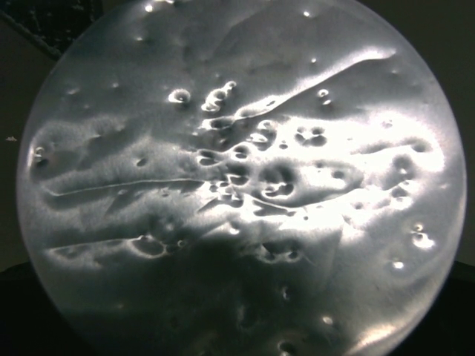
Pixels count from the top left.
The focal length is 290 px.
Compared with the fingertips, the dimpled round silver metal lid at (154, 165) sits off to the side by 1.9 centimeters left.
